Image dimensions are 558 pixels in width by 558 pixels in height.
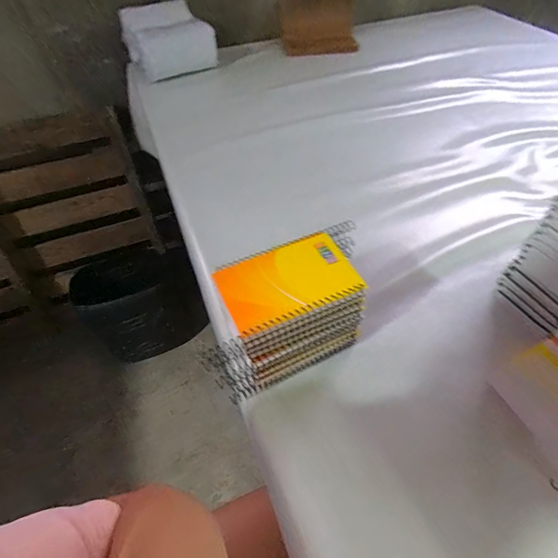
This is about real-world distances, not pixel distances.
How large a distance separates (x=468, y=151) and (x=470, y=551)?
66.1 centimetres

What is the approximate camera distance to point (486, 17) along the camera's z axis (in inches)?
43.22

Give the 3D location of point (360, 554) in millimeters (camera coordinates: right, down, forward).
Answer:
(79, 266, 339)

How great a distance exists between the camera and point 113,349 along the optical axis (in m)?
1.149

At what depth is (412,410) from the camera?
38.5cm

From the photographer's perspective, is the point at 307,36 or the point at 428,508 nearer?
the point at 428,508

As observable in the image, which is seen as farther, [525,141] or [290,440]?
[525,141]

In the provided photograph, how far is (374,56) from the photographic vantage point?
955 mm

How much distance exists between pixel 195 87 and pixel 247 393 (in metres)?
0.847

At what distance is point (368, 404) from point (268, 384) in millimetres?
113

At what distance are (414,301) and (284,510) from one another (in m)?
0.297

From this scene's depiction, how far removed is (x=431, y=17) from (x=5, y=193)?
4.654 ft

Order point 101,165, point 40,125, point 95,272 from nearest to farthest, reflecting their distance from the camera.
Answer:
point 40,125 < point 101,165 < point 95,272

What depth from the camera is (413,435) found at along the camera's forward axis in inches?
14.69

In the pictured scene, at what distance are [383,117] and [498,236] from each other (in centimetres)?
39.9

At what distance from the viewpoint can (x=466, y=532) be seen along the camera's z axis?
32.8cm

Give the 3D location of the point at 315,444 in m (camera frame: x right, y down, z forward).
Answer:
(0.040, 0.179, 0.380)

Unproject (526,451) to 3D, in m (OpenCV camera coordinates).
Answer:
(0.247, 0.172, 0.351)

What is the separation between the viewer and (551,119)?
0.745 m

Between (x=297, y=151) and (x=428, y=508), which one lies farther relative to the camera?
(x=297, y=151)

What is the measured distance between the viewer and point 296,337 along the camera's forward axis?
0.341 metres

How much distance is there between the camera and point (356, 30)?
3.368 feet

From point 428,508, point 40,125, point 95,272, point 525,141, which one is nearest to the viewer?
point 428,508
